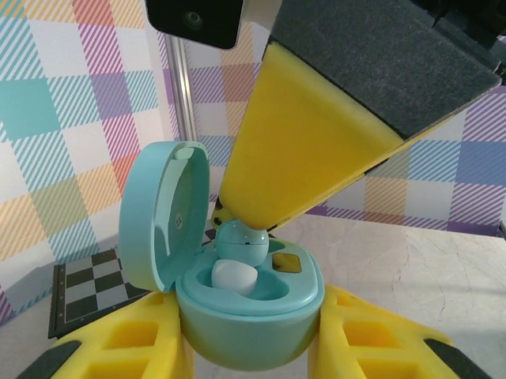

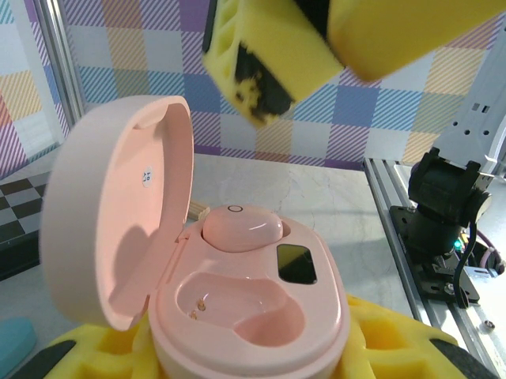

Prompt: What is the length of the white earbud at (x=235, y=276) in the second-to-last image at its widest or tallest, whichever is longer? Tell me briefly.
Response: Approximately 1.3 centimeters.

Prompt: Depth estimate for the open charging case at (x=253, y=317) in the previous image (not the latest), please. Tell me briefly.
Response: Close to 7.5 centimeters.

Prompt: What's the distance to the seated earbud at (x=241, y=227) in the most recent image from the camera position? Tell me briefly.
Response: Depth: 7.9 centimeters.

